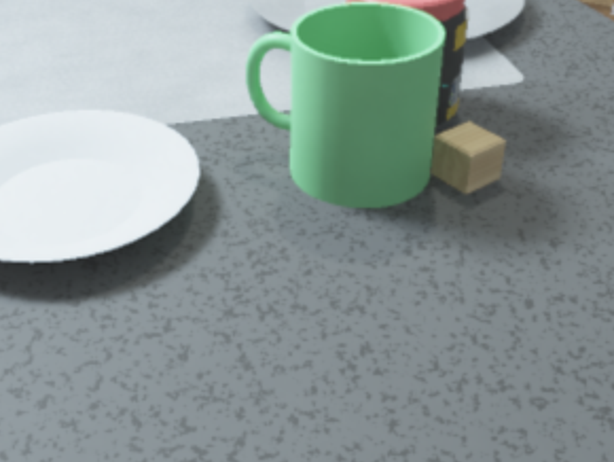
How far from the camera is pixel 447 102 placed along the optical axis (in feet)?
2.009

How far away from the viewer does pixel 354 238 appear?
1.711 feet

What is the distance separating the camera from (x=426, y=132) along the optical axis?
0.537 meters

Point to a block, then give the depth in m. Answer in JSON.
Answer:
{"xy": [466, 157], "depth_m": 0.545}

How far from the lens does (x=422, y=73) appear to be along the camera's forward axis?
0.505 meters

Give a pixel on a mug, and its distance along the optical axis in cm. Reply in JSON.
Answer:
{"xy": [356, 104], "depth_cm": 50.4}

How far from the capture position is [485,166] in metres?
0.556

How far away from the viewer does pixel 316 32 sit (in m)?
0.557

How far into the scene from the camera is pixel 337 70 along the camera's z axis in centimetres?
49.5

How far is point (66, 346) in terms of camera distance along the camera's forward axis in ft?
1.453

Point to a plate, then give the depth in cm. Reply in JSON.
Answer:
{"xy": [60, 185], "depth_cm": 55.4}
